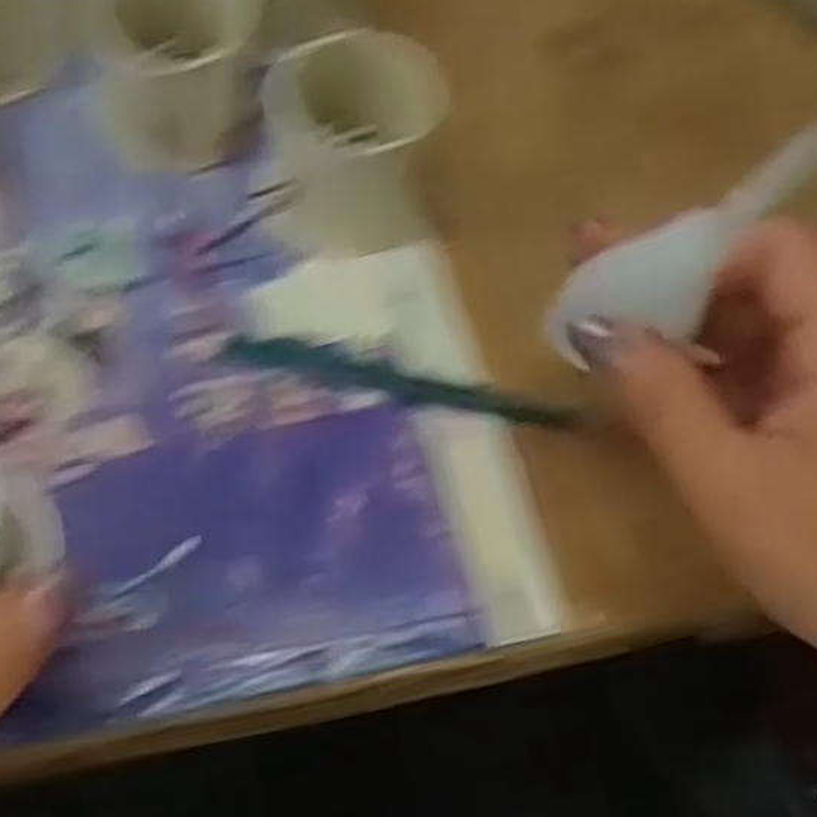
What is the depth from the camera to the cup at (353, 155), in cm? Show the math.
Opposite edges: (353, 28), (353, 256)
Actual size across the line of sight ≈ 7.6 cm
Size in the image = 256 − 28 = 228 px
Focal length ≈ 1110 px
Distance = focal length × actual size / size in the image = 1110 × 7.6 / 228 = 37.0 cm
